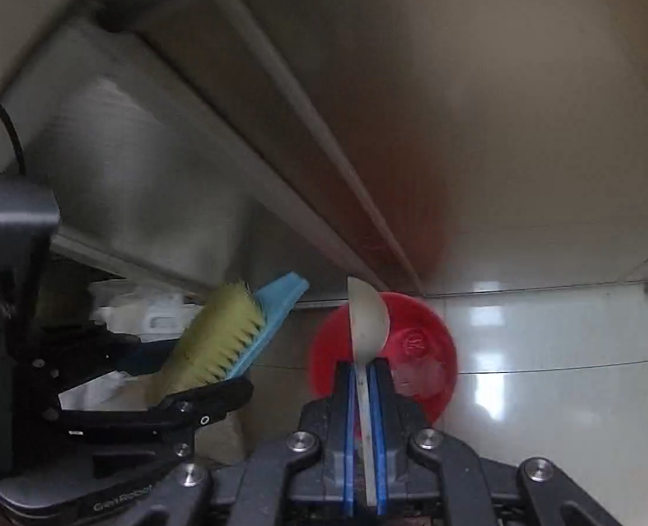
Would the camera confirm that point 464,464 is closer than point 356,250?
Yes

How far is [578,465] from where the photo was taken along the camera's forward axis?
47.8 centimetres

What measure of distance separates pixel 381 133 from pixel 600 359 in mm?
656

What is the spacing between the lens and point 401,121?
0.18 meters

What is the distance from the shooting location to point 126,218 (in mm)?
303

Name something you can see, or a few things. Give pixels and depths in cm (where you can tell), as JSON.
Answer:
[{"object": "red basin", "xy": [416, 347], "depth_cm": 59.9}, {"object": "pale round scoop", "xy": [367, 312]}, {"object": "brush", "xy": [218, 341]}]

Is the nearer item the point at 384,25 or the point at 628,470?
the point at 384,25

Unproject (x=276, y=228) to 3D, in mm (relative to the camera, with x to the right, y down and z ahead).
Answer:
(-44, -32, 328)

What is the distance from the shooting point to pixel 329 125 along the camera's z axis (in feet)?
0.60

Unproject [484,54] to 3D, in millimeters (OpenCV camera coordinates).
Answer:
(65, -90, 121)

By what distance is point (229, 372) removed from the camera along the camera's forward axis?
183 millimetres

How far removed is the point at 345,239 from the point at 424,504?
0.32 m

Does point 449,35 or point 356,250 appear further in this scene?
point 356,250

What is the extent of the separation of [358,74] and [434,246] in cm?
26.7

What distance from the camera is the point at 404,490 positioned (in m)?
0.06

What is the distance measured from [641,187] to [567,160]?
9.5 cm

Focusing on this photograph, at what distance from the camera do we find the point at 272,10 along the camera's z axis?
10.8 cm

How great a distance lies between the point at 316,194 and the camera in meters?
0.27
